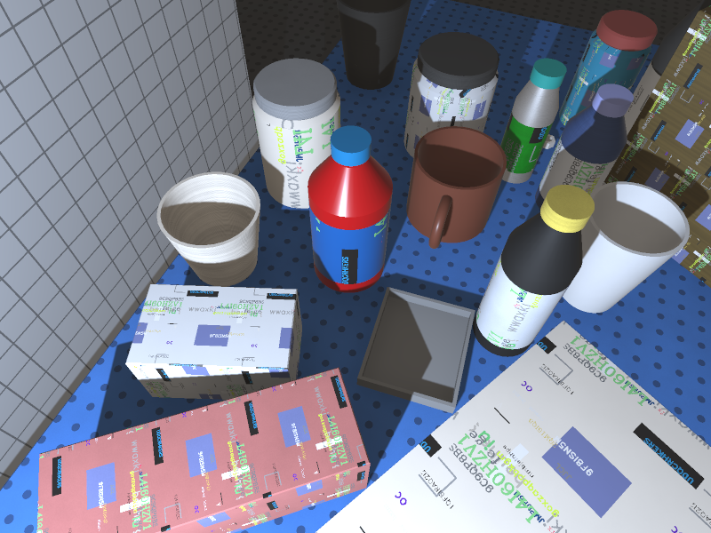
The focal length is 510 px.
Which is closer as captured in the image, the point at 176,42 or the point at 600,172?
the point at 600,172

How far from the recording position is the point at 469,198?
46.8cm

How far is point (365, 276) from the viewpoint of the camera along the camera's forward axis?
0.469 m

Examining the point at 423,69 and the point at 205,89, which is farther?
the point at 205,89

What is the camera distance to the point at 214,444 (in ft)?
1.090

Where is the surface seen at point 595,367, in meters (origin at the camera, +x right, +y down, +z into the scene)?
(0.208, 0.088, 0.445)

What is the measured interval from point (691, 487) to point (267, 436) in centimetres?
32.3

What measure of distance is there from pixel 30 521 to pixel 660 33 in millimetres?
2420

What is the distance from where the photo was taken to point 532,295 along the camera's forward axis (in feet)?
1.210

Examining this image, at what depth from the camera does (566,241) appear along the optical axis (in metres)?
0.335

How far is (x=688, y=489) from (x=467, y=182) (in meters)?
0.336

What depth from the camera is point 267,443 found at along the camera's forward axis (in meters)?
0.333

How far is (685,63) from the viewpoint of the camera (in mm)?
419

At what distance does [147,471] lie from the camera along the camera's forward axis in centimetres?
32.2

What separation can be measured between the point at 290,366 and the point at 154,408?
0.127m

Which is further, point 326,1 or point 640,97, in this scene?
point 326,1

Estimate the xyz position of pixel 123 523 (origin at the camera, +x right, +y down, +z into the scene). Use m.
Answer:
(-0.138, 0.153, 0.305)
